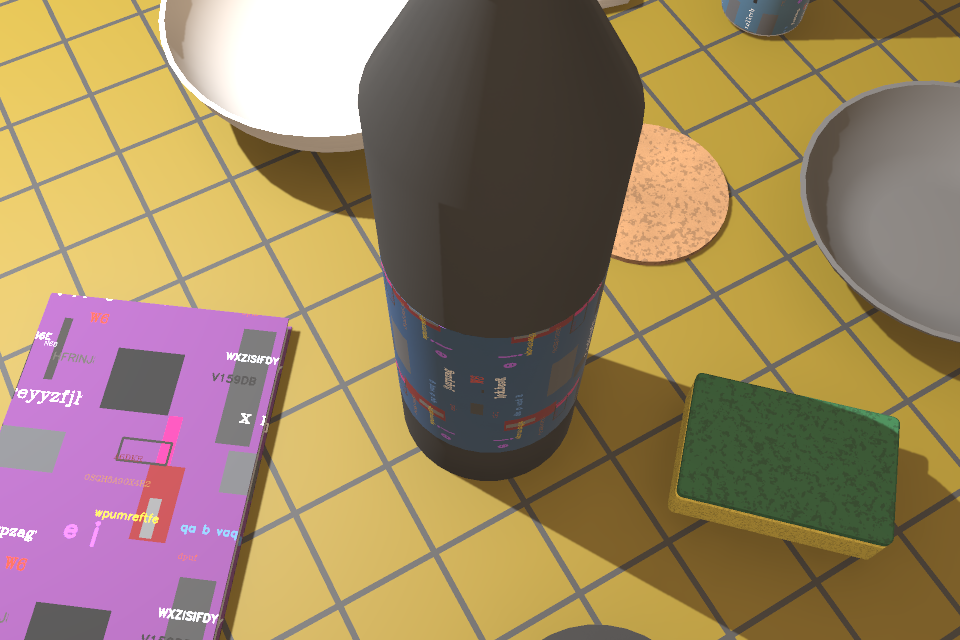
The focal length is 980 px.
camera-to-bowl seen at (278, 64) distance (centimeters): 60.5
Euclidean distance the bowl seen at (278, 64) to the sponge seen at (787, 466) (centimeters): 38.1
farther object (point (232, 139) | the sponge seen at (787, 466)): point (232, 139)
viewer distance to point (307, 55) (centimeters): 60.9
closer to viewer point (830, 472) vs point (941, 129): point (830, 472)
